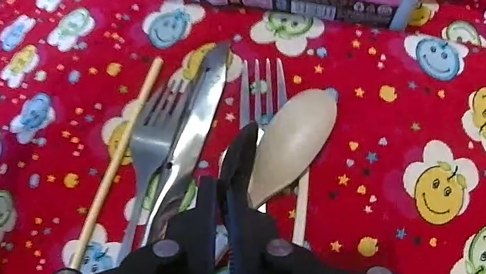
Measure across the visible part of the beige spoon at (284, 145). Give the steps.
Physical span ≈ 2.5 cm
Edges: (264, 131), (310, 164)
Span in the image = √((310 - 264)² + (164 - 131)²) = 57 px
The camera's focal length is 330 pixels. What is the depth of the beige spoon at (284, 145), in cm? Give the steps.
Depth = focal length × physical span / span in the image = 330 × 2.5 / 57 = 14.5 cm
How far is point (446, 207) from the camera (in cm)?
11.6
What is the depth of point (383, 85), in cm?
15.0
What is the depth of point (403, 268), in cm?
11.1
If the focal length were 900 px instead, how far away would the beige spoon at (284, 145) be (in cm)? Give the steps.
Depth = focal length × physical span / span in the image = 900 × 2.5 / 57 = 39.5 cm
